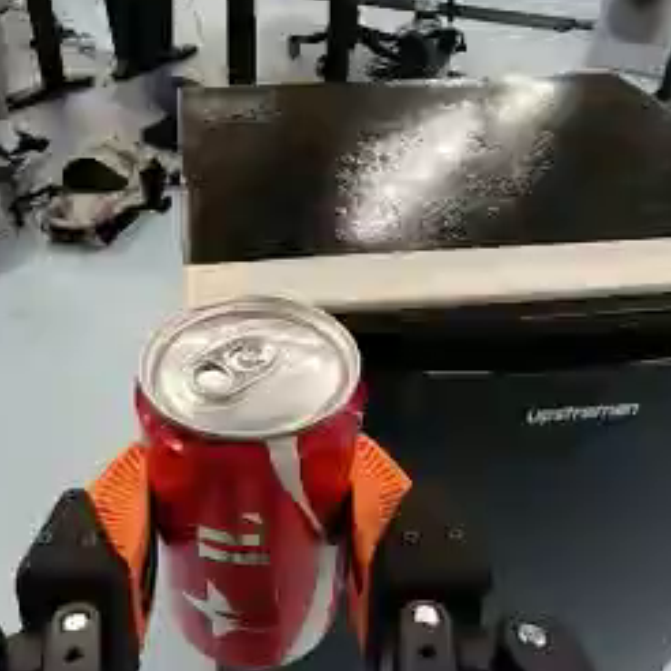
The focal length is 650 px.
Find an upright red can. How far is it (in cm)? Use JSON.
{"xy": [249, 492], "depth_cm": 15.6}
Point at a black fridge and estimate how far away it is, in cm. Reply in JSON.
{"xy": [527, 492], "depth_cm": 44.2}
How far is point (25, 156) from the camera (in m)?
2.486
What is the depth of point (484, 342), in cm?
38.1
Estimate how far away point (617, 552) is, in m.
0.504
